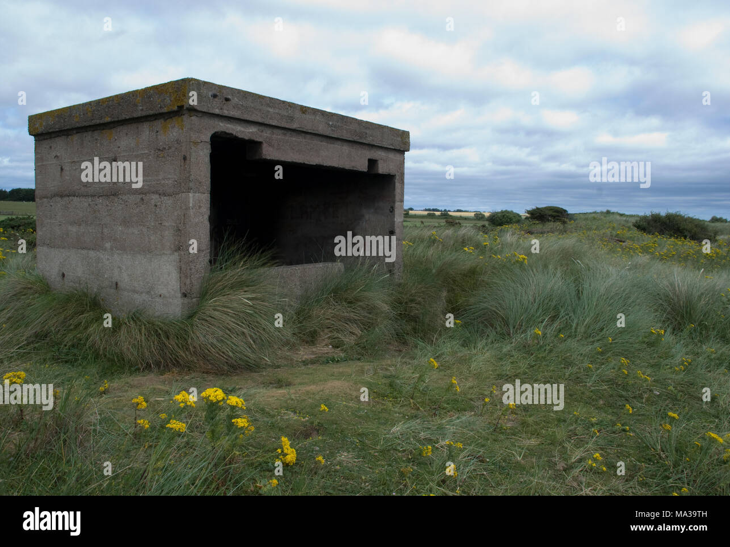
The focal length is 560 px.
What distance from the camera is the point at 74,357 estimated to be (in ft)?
16.9

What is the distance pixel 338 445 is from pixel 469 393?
1.55 meters

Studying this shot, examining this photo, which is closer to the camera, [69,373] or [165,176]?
[69,373]

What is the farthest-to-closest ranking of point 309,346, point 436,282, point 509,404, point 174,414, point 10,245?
point 10,245 > point 436,282 > point 309,346 > point 509,404 > point 174,414

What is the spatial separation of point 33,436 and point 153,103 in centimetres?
357

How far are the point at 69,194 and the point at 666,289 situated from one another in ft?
25.6

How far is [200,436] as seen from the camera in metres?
3.29

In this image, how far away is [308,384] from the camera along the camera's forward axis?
479cm

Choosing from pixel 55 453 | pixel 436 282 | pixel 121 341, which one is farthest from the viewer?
pixel 436 282

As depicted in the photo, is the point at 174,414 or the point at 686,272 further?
the point at 686,272

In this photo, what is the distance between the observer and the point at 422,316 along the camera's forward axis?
731cm

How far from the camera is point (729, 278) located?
8688mm

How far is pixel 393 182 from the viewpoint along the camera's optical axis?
8039 millimetres

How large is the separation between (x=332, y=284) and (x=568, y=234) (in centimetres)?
996

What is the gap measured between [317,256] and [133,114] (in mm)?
3871

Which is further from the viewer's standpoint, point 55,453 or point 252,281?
point 252,281

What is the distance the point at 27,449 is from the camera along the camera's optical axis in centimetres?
284

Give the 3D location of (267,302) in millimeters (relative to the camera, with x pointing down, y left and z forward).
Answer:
(301, 1022, 5840)

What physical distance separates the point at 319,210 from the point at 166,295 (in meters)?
3.86

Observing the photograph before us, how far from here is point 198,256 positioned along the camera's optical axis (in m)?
5.45

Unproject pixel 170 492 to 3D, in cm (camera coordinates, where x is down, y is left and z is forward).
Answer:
(103, 91, 263)

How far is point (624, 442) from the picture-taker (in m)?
4.01

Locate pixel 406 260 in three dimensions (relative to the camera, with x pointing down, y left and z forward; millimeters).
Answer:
(-205, -661, 8938)
